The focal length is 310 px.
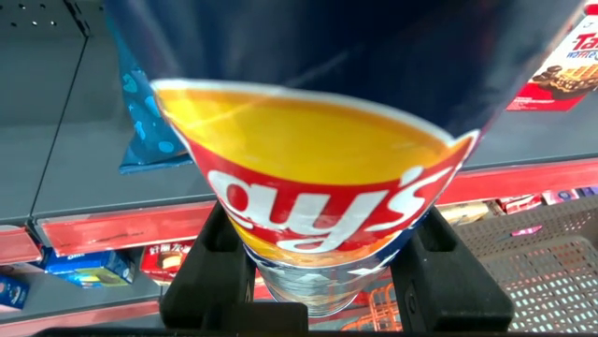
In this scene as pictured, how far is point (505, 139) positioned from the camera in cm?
37.6

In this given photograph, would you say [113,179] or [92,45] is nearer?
[113,179]

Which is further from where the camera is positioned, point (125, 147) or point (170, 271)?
point (170, 271)

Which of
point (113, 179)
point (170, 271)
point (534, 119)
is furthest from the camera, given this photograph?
point (170, 271)

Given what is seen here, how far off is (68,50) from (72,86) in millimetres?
72

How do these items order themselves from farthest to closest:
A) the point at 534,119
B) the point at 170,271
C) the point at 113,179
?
the point at 170,271, the point at 534,119, the point at 113,179

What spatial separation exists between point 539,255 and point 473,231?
0.14m

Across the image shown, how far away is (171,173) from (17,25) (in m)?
0.31

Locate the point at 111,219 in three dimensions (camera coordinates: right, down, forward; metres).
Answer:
(-0.174, 0.047, 0.289)

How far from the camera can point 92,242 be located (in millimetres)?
299

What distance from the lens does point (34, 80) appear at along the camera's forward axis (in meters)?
0.38

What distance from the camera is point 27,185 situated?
30.2cm

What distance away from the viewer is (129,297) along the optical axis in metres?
0.62

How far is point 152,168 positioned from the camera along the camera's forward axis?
31.4 centimetres

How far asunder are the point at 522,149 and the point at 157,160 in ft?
1.39

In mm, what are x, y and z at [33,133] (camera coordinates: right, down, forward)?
(-288, -40, 335)

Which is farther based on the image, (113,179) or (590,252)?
(590,252)

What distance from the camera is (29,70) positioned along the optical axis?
384 millimetres

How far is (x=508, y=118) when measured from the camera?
396 mm

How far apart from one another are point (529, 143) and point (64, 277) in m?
0.76

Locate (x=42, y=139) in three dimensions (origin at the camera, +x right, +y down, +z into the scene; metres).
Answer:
(-0.274, -0.034, 0.331)

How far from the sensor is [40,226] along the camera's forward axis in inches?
10.99

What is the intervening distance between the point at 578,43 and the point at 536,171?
0.485 feet
